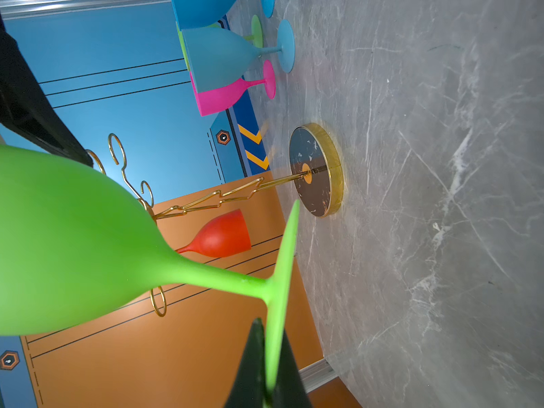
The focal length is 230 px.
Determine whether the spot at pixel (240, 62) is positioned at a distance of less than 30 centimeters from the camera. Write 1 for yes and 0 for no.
0

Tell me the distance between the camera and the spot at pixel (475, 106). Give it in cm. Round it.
~16 centimeters

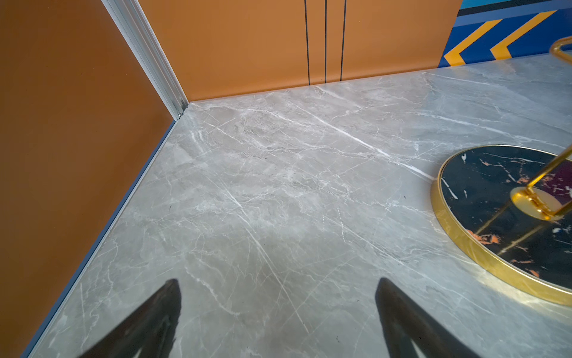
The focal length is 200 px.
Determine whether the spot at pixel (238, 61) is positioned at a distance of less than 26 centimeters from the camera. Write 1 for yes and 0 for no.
0

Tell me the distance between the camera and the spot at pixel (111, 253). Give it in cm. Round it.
~26 centimeters

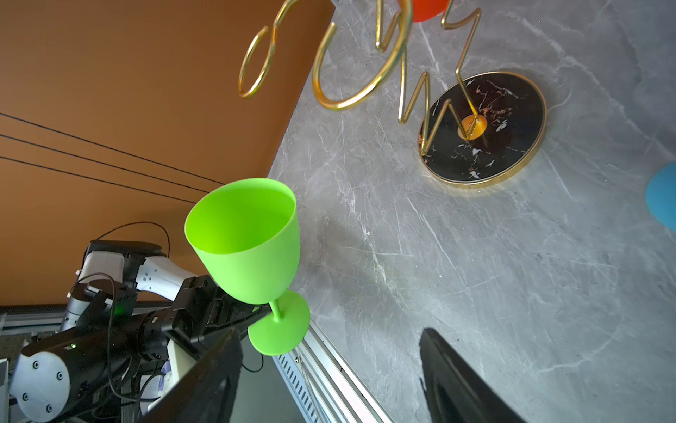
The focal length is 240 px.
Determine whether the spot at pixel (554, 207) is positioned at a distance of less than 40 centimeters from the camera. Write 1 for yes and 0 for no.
1

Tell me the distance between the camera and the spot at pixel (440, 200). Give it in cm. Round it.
~36 centimeters

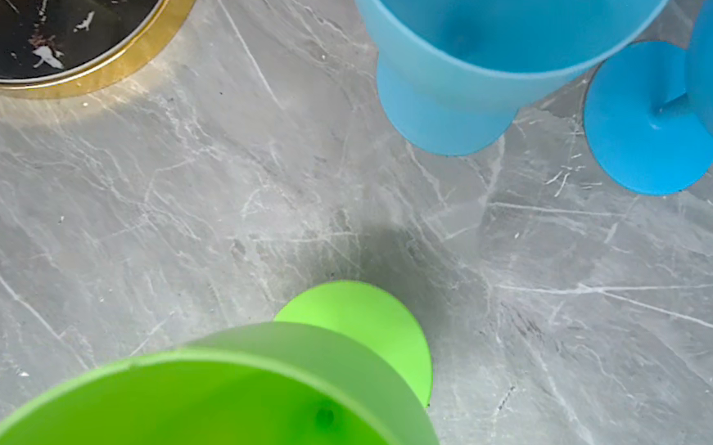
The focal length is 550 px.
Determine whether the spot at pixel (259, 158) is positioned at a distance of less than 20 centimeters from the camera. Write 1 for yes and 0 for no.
0

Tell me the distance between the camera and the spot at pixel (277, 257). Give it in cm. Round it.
~28 centimeters

